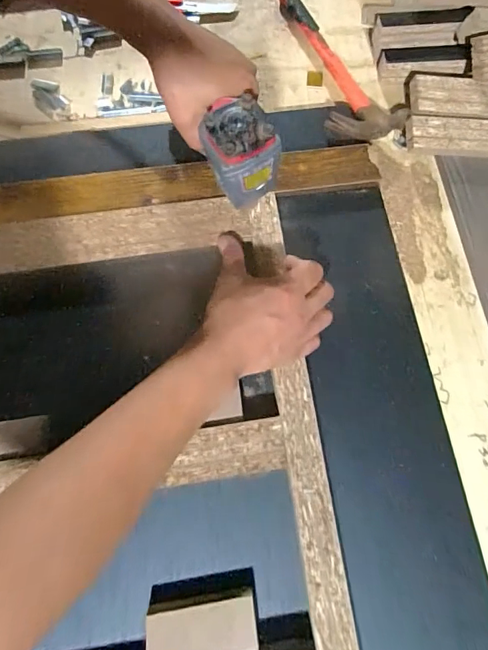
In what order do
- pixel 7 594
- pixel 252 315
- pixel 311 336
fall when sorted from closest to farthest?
pixel 7 594
pixel 252 315
pixel 311 336

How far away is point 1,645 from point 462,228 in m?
0.480

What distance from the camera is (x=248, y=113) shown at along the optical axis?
26.6 cm

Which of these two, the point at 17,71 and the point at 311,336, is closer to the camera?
the point at 311,336

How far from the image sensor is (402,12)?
0.427 m

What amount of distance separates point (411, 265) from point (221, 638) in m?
0.345

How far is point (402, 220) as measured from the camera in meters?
0.453

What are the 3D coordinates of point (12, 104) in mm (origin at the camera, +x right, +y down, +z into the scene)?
(-281, -268, 453)

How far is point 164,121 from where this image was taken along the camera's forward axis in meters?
0.442

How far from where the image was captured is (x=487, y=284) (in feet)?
1.460

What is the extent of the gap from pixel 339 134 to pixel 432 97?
0.376ft

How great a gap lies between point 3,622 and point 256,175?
0.917ft

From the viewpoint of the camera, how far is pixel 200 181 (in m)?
0.415

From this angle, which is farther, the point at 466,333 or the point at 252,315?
the point at 466,333

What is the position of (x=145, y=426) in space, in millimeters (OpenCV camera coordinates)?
(-65, 57, 315)

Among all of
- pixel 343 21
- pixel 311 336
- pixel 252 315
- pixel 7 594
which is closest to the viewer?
pixel 7 594

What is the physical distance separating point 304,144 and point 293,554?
415 mm

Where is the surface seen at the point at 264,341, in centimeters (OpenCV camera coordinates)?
(1.7, 0.3, 36.5)

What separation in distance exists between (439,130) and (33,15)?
535 millimetres

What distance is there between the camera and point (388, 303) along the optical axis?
437 millimetres

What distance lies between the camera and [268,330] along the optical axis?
361mm

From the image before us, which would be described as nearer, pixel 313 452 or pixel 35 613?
pixel 35 613

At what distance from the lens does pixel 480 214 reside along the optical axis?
45.3 cm
